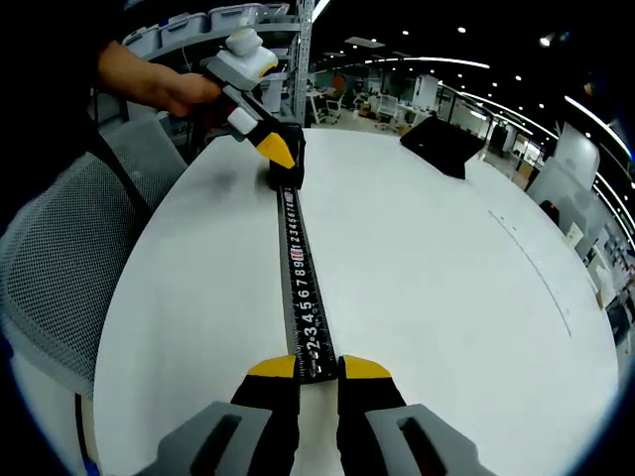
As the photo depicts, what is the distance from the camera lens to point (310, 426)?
0.314ft

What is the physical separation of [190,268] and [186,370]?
0.096 meters

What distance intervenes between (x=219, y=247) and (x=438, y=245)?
0.795ft

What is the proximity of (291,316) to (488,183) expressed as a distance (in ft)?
2.101

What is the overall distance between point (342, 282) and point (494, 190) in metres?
0.557

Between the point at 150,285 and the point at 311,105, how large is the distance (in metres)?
4.034

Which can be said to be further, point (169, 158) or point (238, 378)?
point (169, 158)

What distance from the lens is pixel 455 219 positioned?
0.885ft

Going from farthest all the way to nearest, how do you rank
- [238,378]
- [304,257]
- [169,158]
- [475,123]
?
[475,123] → [169,158] → [304,257] → [238,378]

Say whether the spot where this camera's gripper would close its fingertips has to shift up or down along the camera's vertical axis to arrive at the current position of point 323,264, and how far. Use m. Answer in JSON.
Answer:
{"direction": "up", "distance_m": 0.051}

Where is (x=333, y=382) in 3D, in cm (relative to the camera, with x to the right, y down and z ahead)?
(0.8, 8.2, 11.4)

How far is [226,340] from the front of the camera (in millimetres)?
131

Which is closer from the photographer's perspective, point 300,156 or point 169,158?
point 300,156

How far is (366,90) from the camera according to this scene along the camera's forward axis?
413.4cm

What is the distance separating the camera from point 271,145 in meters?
0.209

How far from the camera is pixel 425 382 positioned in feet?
0.389

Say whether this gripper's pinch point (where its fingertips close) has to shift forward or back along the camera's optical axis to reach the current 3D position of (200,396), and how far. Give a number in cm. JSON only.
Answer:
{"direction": "back", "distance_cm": 2.7}

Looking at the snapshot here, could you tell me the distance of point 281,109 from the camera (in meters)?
1.108

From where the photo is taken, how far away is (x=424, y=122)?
491mm

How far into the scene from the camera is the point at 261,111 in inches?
9.59

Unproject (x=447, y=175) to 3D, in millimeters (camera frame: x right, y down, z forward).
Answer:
(299, -180, 404)

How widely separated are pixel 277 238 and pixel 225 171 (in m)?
0.207

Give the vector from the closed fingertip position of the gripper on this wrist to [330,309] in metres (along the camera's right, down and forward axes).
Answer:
(0.004, -0.017, 0.032)

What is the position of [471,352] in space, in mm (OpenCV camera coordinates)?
(132, 88, 133)

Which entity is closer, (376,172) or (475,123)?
(376,172)

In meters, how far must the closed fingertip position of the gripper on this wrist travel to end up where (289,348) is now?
0.025

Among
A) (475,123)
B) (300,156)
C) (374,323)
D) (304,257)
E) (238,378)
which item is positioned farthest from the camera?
(475,123)
